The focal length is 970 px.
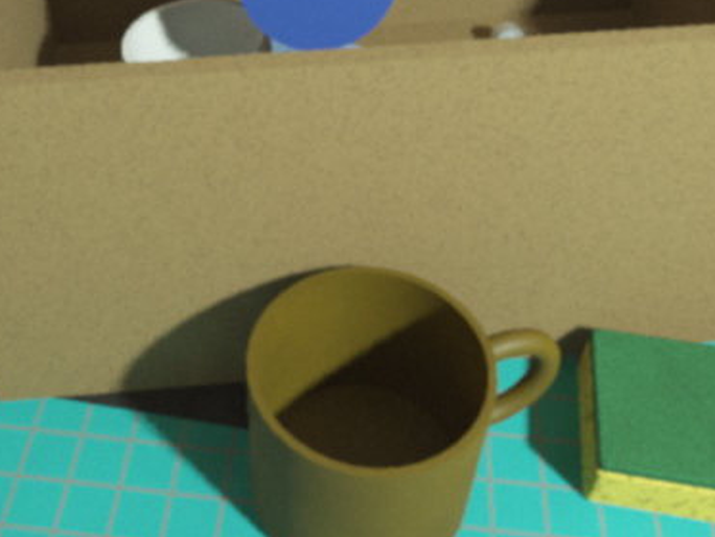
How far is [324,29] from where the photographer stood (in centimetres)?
37.7

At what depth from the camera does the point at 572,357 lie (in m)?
0.449

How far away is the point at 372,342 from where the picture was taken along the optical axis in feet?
1.312

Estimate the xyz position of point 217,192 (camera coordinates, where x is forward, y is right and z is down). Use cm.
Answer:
(33.6, -4.9, -2.6)

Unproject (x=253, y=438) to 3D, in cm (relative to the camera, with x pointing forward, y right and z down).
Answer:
(34.9, -3.7, 5.9)

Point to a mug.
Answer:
(376, 405)

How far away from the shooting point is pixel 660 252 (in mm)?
401

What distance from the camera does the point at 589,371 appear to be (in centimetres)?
41.8

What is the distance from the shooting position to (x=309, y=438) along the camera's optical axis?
40.6 cm

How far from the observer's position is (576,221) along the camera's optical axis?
0.378 m

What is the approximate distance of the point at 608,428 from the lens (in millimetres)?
392
